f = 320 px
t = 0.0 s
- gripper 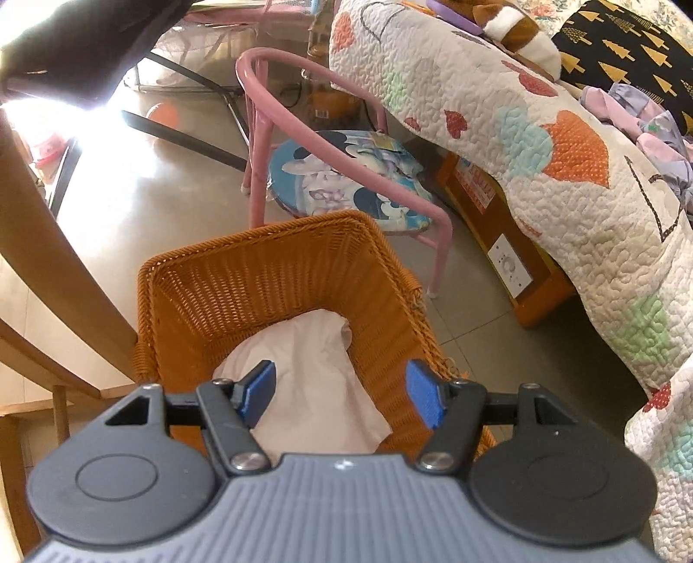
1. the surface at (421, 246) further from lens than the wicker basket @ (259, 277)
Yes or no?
yes
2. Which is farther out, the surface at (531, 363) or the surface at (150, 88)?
the surface at (150, 88)
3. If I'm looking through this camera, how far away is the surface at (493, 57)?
13.1 inches
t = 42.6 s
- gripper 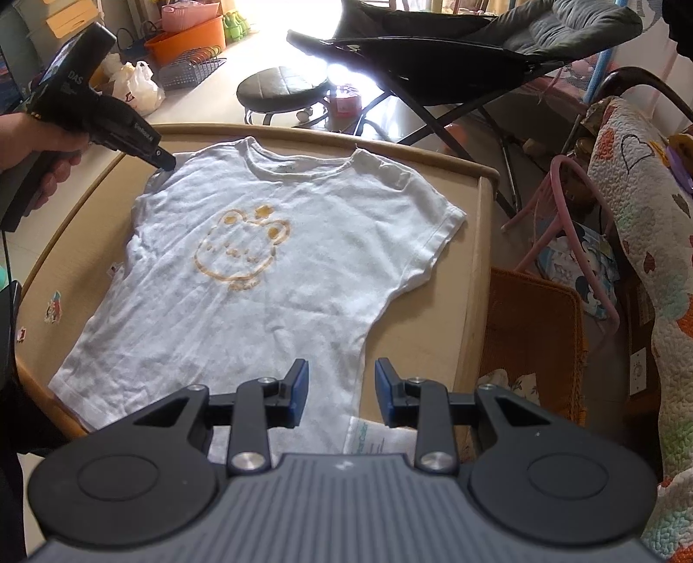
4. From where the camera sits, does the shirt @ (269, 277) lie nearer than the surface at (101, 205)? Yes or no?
yes
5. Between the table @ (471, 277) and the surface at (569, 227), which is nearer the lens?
the table @ (471, 277)
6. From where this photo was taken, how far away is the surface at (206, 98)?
51.4 inches
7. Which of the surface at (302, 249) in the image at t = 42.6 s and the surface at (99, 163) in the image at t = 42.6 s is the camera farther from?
the surface at (99, 163) in the image at t = 42.6 s
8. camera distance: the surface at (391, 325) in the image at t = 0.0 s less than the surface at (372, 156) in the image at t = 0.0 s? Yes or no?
yes
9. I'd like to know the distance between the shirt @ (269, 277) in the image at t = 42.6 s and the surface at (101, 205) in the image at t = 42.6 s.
10.5 inches
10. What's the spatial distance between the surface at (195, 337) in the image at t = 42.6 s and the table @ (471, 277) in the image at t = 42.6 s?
8.5 inches
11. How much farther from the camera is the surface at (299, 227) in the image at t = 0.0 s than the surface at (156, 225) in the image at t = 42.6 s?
4.1 inches
